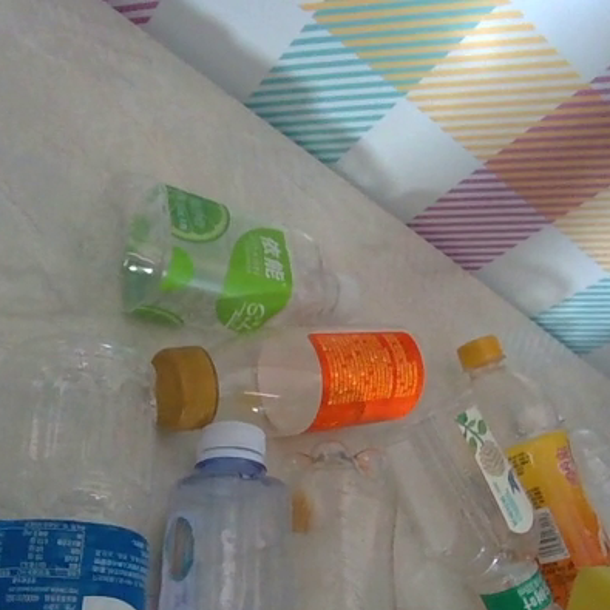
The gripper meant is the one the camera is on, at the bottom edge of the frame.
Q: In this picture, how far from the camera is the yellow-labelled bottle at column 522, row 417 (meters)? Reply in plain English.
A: It's roughly 0.42 meters from the lens.
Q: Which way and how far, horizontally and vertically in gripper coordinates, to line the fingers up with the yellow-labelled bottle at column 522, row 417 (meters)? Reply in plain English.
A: Shift 0.18 meters right and 0.14 meters down.
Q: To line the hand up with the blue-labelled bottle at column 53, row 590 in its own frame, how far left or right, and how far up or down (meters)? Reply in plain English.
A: Shift 0.06 meters left and 0.07 meters down.
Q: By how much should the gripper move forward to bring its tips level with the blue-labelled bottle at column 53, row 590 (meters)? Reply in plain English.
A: 0.07 meters or so.
